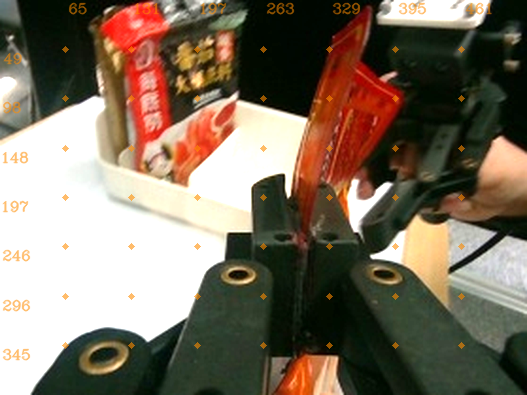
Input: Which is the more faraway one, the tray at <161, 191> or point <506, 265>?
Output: Point <506, 265>
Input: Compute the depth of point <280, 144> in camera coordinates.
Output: About 48.8 cm
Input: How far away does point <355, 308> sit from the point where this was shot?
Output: About 7.1 cm
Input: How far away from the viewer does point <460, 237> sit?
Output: About 148.7 cm
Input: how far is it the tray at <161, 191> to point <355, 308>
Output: About 36.4 cm
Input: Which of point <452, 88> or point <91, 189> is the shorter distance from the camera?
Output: Point <452, 88>
